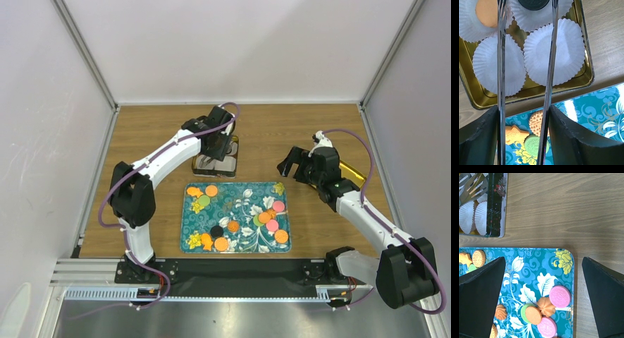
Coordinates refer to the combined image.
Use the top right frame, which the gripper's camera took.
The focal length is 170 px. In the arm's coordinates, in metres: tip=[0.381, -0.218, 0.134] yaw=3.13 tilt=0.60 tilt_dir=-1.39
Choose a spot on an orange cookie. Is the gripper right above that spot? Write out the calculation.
Orange cookie: at (487, 10)
Where the gripper would land: (532, 81)
Gap right in the picture ≈ -0.061 m
Gap up in the picture ≈ 0.097 m
Picture right, in the arm's axes = (cos(yaw), sin(yaw)) = (cos(3.13), sin(3.13)) = (-1.000, 0.012)
Picture up, in the arm's axes = (-sin(yaw), cos(yaw)) = (-0.012, -1.000)
Move = gap right * picture right + gap up * picture up = -0.061 * (-1.000, 0.012) + 0.097 * (-0.012, -1.000) = (0.060, -0.098) m
New position = tip + move = (0.381, -0.218) + (0.060, -0.098) = (0.441, -0.316) m
Length of the move = sqrt(0.060^2 + (-0.098)^2) = 0.115 m
Lined up (within 0.02 m)? 0.115 >= 0.02, so no
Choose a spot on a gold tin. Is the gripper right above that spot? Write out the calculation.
Gold tin: at (480, 102)
Where the gripper would land: (532, 81)
Gap right in the picture ≈ -0.074 m
Gap up in the picture ≈ -0.028 m
Picture right, in the arm's axes = (cos(yaw), sin(yaw)) = (cos(3.13), sin(3.13)) = (-1.000, 0.012)
Picture up, in the arm's axes = (-sin(yaw), cos(yaw)) = (-0.012, -1.000)
Move = gap right * picture right + gap up * picture up = -0.074 * (-1.000, 0.012) + (-0.028) * (-0.012, -1.000) = (0.074, 0.027) m
New position = tip + move = (0.381, -0.218) + (0.074, 0.027) = (0.455, -0.191) m
Length of the move = sqrt(0.074^2 + 0.027^2) = 0.079 m
Lined up (within 0.02 m)? 0.079 >= 0.02, so no
